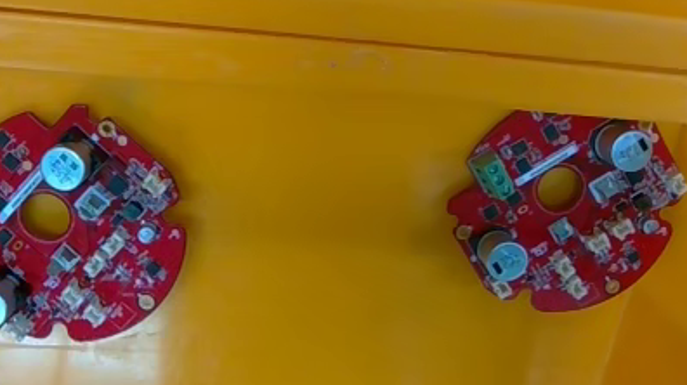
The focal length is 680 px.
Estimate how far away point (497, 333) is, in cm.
30.4
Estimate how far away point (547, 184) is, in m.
0.28
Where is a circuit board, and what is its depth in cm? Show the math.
Location: (613, 222)
Endpoints: (450, 202), (669, 224)
Span in pixels = sqrt((669 - 450)^2 + (224 - 202)^2) = 220 px
Physical span ≈ 9.2 cm
Depth = focal length * physical span / span in pixels = 680 * 9.2 / 220 = 28.4 cm
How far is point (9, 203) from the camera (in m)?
0.25
